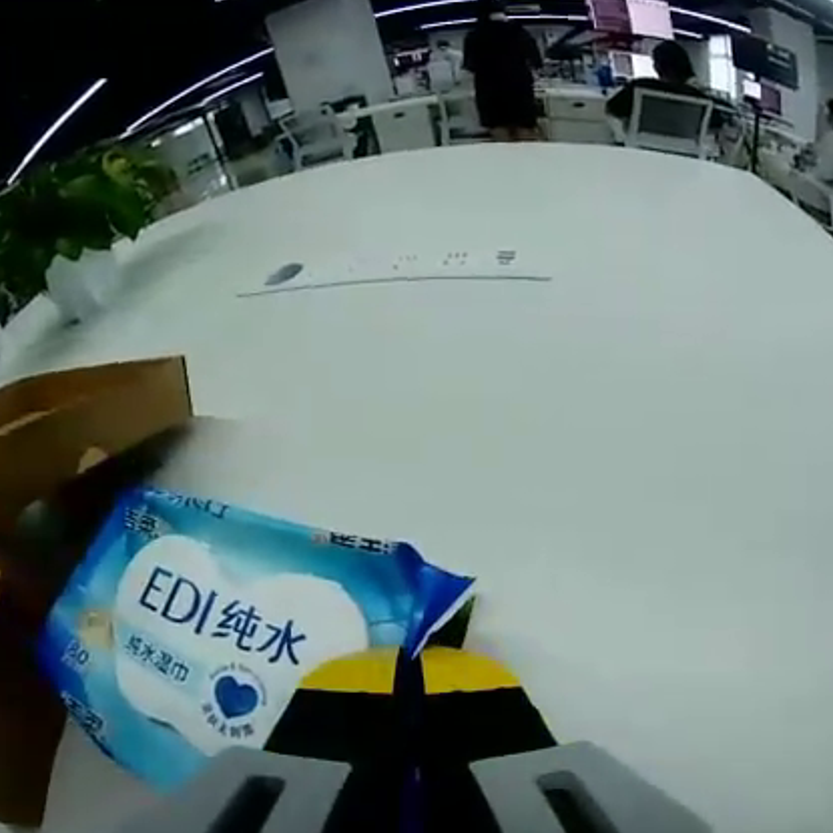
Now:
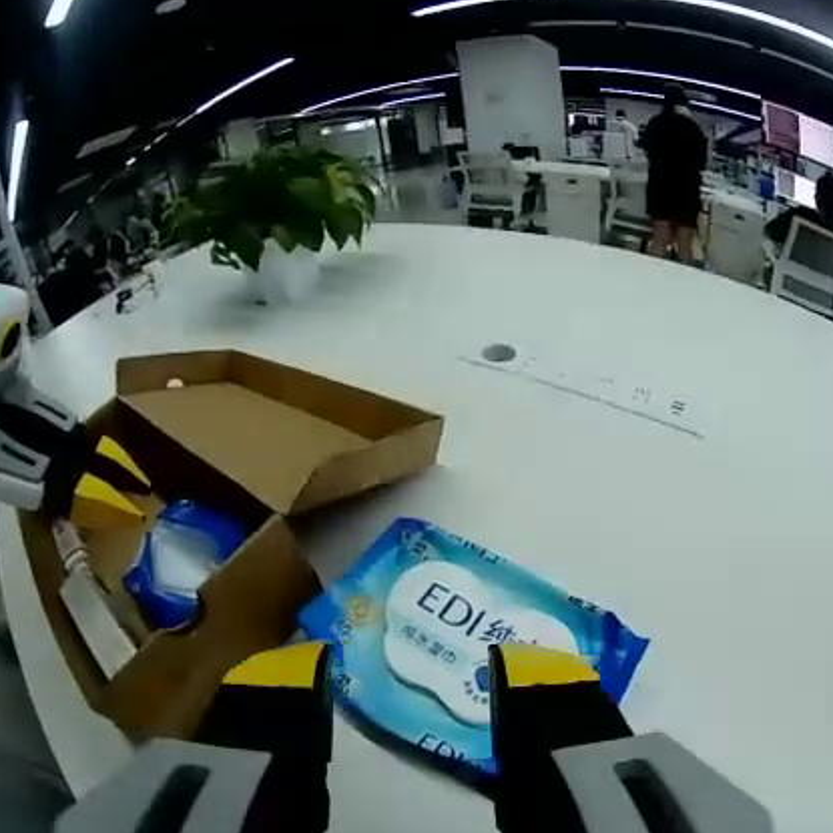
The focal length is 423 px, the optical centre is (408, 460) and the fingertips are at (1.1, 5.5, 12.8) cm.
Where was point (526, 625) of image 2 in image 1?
[276, 600]
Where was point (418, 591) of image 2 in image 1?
[141, 584]
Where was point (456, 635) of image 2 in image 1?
[184, 636]
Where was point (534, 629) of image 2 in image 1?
[289, 603]
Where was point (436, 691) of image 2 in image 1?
[175, 725]
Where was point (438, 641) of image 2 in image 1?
[165, 650]
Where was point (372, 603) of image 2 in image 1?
[103, 614]
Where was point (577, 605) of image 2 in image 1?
[347, 546]
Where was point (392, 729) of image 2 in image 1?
[157, 781]
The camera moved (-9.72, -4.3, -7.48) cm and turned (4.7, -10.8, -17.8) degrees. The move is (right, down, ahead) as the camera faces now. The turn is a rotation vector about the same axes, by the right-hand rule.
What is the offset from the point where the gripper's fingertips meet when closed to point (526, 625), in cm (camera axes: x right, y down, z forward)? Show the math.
Same point in image 1: (276, 600)
Lens distortion: too large to triangulate
Depth ≈ 20.8 cm
Right of the camera ≈ 6.3 cm
Down from the camera ≈ 8.8 cm
From the fingertips = (right, down, depth) − fingertips = (6.3, 8.8, 20.8) − (1.1, 5.5, 12.8) = (5.2, 3.3, 8.0) cm
Between the fingers? no
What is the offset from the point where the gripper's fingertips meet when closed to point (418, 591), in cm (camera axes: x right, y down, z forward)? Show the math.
Same point in image 1: (141, 584)
Lens distortion: too large to triangulate
Depth ≈ 23.1 cm
Right of the camera ≈ 0.6 cm
Down from the camera ≈ 7.4 cm
From the fingertips = (right, down, depth) − fingertips = (0.6, 7.4, 23.1) − (1.1, 5.5, 12.8) = (-0.5, 1.9, 10.3) cm
Between the fingers? no
